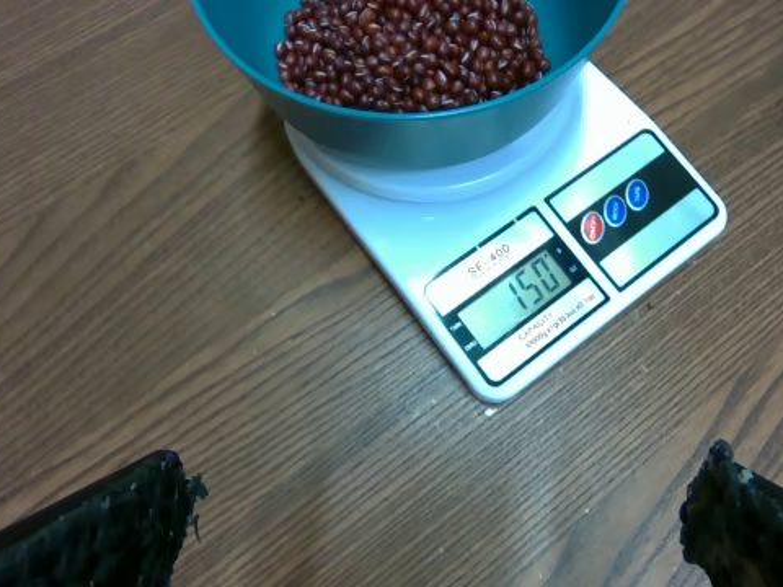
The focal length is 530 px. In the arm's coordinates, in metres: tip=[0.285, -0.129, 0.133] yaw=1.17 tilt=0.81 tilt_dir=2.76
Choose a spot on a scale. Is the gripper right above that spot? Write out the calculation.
Scale: pixel (521, 242)
Spot straight below the gripper: (451, 487)
Gap right in the picture ≈ 0.031 m
Gap up in the picture ≈ 0.106 m
Picture right, in the arm's axes = (cos(yaw), sin(yaw)) = (cos(1.17), sin(1.17)) = (0.390, 0.921)
Picture up, in the arm's axes = (-sin(yaw), cos(yaw)) = (-0.921, 0.390)
Move = gap right · picture right + gap up · picture up = 0.031 · (0.390, 0.921) + 0.106 · (-0.921, 0.390) = (-0.086, 0.070) m
New position = tip + move = (0.285, -0.129) + (-0.086, 0.070) = (0.199, -0.059) m
Length of the move = √((-0.086)² + 0.070²) = 0.111 m
Lined up (within 0.02 m)? 0.111 ≥ 0.02, so no
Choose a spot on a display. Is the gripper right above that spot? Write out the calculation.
Display: pixel (529, 287)
Spot straight below the gripper: (451, 487)
Gap right in the picture ≈ 0.035 m
Gap up in the picture ≈ 0.084 m
Picture right, in the arm's axes = (cos(yaw), sin(yaw)) = (cos(1.17), sin(1.17)) = (0.390, 0.921)
Picture up, in the arm's axes = (-sin(yaw), cos(yaw)) = (-0.921, 0.390)
Move = gap right · picture right + gap up · picture up = 0.035 · (0.390, 0.921) + 0.084 · (-0.921, 0.390) = (-0.064, 0.065) m
New position = tip + move = (0.285, -0.129) + (-0.064, 0.065) = (0.221, -0.064) m
Length of the move = √((-0.064)² + 0.065²) = 0.091 m
Lined up (within 0.02 m)? 0.091 ≥ 0.02, so no
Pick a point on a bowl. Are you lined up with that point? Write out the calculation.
Bowl: pixel (384, 139)
Spot straight below the gripper: (451, 487)
Gap right in the picture ≈ -0.023 m
Gap up in the picture ≈ 0.114 m
Picture right, in the arm's axes = (cos(yaw), sin(yaw)) = (cos(1.17), sin(1.17)) = (0.390, 0.921)
Picture up, in the arm's axes = (-sin(yaw), cos(yaw)) = (-0.921, 0.390)
Move = gap right · picture right + gap up · picture up = -0.023 · (0.390, 0.921) + 0.114 · (-0.921, 0.390) = (-0.114, 0.023) m
New position = tip + move = (0.285, -0.129) + (-0.114, 0.023) = (0.171, -0.106) m
Length of the move = √((-0.114)² + 0.023²) = 0.116 m
Lined up (within 0.02 m)? 0.116 ≥ 0.02, so no
